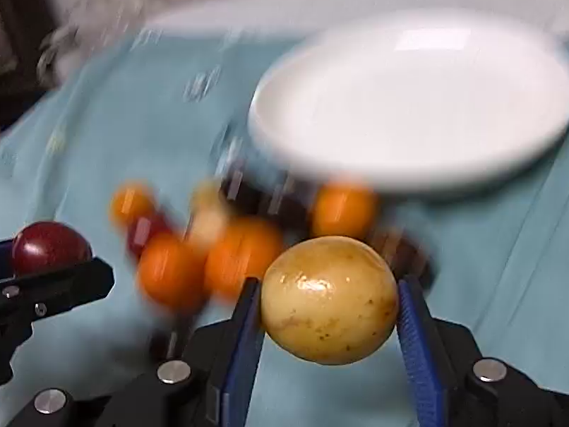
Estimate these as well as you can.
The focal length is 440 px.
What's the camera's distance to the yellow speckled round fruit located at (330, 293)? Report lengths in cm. 10.3 cm
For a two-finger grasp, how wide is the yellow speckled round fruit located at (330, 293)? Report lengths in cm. 3.5 cm
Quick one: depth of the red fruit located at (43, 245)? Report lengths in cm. 15.1 cm
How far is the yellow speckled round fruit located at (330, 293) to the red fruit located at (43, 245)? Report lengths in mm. 130 mm
